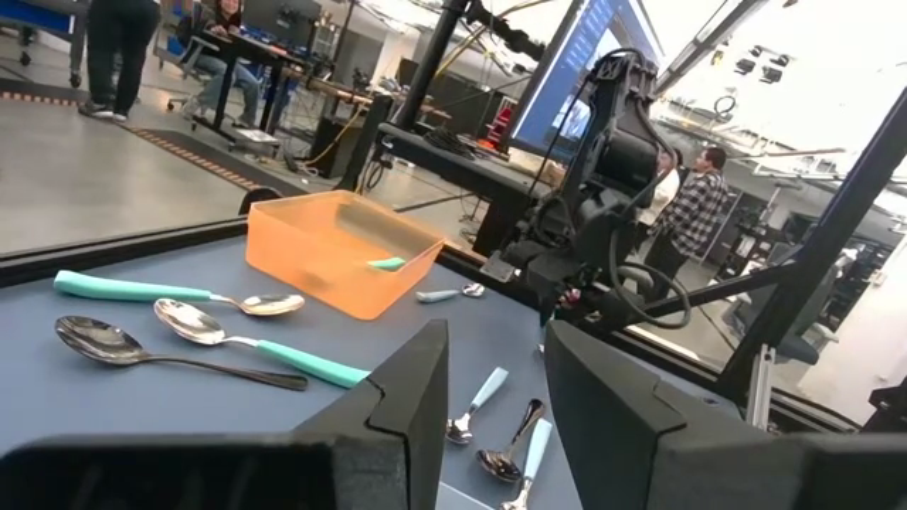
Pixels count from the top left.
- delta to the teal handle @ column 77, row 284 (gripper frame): left: 0.311 m; down: 0.085 m; forward: 0.232 m
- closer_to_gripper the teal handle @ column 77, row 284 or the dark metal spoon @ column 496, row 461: the dark metal spoon
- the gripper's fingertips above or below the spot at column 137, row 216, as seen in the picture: below
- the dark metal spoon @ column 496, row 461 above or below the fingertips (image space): below
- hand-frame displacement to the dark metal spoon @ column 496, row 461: right: 0.020 m; down: 0.216 m; forward: 0.187 m
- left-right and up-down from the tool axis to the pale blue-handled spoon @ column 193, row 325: left: 0.223 m; down: 0.119 m
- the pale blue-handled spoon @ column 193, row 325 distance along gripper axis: 0.229 m
